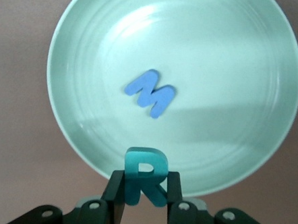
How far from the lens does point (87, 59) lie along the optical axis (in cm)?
22.3

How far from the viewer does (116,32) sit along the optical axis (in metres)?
0.215

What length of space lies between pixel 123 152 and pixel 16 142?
113mm

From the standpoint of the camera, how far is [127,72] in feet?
0.745

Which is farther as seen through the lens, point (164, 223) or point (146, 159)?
point (164, 223)

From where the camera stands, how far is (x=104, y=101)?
0.783 ft

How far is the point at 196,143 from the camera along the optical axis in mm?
242

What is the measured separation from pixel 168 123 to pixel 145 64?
2.23 inches

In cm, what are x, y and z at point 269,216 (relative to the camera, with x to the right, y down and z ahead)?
(12.6, 10.8, 27.1)

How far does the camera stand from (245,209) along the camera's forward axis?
0.271 metres

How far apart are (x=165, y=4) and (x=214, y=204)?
0.202 metres

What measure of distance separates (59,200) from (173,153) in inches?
5.59

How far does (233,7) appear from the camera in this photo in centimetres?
19.1

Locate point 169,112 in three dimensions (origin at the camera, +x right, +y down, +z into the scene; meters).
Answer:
(0.019, 0.001, 0.236)

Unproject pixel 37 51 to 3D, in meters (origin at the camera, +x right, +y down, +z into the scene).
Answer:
(-0.099, -0.054, 0.235)

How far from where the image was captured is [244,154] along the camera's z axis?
0.745ft

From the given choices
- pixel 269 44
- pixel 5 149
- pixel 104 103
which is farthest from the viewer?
pixel 5 149

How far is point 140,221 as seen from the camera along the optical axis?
29.4 cm

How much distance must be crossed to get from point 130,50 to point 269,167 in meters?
0.171

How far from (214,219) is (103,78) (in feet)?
0.508

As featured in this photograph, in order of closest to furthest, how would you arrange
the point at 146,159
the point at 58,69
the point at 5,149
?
the point at 146,159, the point at 58,69, the point at 5,149

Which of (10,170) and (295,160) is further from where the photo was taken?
(10,170)

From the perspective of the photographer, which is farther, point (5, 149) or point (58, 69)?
point (5, 149)
